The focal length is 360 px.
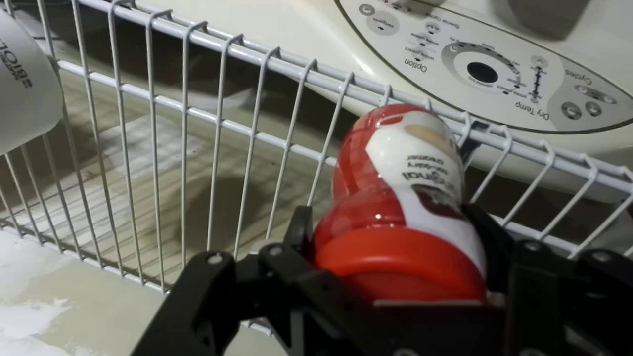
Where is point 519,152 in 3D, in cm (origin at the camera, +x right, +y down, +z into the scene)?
(11.4, -1.6, 20.6)

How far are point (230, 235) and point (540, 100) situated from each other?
0.41 m

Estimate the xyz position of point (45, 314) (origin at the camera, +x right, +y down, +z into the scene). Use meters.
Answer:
(-0.279, 0.137, 0.370)

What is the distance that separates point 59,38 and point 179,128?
0.35 m

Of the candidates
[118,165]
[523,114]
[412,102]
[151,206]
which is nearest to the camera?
[412,102]

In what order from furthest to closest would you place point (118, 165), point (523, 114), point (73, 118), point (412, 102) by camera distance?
point (73, 118) > point (118, 165) > point (523, 114) > point (412, 102)

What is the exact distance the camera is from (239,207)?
0.55m

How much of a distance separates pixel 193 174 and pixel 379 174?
1.616ft

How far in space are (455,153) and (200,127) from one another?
0.60 metres

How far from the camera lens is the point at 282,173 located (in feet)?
0.84

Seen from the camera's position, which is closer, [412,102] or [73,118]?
[412,102]

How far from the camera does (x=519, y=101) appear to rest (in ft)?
1.23

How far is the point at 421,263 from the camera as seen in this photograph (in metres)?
0.11

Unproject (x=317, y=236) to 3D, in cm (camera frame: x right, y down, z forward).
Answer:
(-0.1, 2.0, 13.3)

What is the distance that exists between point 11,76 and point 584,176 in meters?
0.35

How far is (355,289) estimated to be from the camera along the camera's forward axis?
115 mm

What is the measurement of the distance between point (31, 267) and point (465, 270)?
46.8cm

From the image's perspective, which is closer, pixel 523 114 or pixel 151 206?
pixel 523 114

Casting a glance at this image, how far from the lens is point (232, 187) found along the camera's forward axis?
1.911 ft

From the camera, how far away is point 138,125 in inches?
25.51

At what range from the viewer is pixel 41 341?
0.35m

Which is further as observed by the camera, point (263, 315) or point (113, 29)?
point (113, 29)

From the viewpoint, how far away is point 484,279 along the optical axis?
0.12 m
